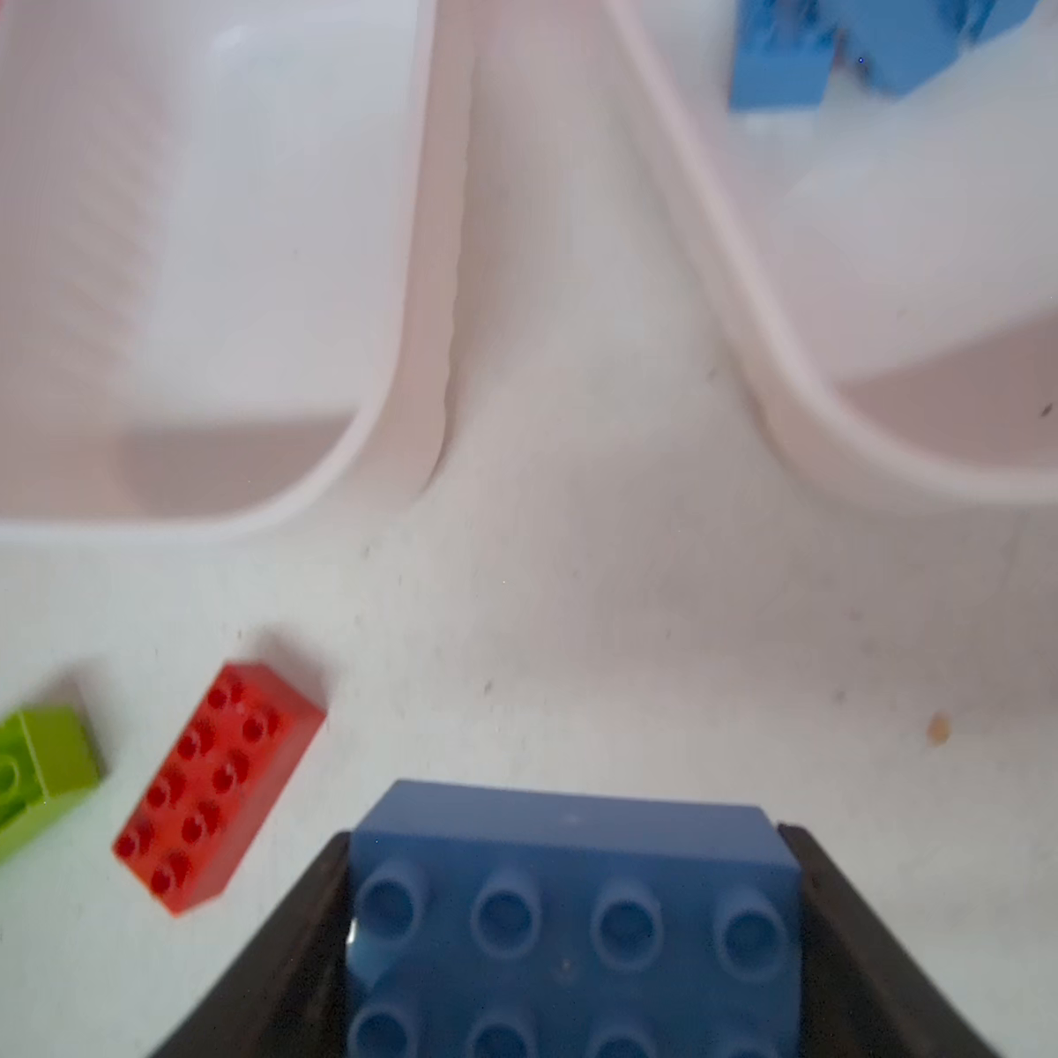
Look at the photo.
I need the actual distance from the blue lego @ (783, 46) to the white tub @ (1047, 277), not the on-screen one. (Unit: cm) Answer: I'd say 10.6 cm.
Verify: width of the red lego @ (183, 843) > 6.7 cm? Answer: no
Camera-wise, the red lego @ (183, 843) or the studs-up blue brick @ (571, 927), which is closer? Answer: Pretty sure it's the studs-up blue brick.
